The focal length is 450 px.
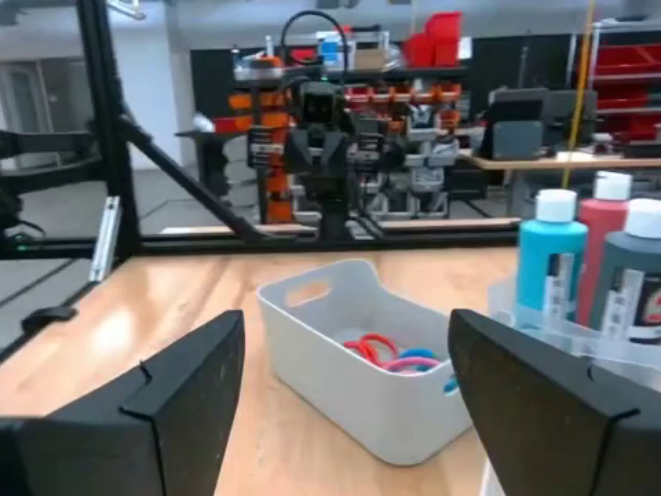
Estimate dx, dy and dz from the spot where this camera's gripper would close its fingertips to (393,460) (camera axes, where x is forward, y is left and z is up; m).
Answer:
(0.200, -0.039, -0.128)

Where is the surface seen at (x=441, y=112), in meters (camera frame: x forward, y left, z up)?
(2.225, -0.539, 0.665)

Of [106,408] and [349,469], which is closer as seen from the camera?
[106,408]

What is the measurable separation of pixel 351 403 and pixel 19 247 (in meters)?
0.726

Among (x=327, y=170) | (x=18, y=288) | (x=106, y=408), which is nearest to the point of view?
(x=106, y=408)

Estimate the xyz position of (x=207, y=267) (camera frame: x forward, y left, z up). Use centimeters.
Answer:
(69.9, 19.7, -3.2)

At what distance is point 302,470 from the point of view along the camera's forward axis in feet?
1.012

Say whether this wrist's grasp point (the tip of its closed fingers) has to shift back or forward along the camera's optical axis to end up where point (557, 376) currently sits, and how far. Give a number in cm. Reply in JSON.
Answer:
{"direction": "back", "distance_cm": 3.8}

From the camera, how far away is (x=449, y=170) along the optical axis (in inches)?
93.38

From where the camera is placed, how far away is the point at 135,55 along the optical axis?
4685mm

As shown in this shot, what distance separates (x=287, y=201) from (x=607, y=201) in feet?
8.202

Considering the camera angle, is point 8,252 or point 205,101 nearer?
point 8,252

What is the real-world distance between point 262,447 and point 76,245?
2.035 feet

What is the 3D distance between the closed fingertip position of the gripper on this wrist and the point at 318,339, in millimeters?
226

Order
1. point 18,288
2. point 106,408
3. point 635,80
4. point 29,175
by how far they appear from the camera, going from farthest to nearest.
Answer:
point 635,80, point 18,288, point 29,175, point 106,408

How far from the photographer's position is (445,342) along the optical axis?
1.350ft

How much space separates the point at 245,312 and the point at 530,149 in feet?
6.858

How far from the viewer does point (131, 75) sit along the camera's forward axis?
15.572 ft

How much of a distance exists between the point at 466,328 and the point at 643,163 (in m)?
2.554

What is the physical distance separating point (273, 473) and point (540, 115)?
2.296 m

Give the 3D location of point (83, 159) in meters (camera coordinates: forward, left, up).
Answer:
(0.733, 0.422, 0.152)

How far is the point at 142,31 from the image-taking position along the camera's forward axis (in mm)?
4632

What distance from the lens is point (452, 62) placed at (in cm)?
205.7

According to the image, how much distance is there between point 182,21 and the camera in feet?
14.703

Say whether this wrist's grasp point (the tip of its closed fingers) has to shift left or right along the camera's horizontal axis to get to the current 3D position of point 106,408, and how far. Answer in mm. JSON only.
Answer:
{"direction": "left", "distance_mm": 34}

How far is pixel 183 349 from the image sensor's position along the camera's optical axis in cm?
8.0

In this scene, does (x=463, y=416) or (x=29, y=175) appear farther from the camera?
(x=29, y=175)
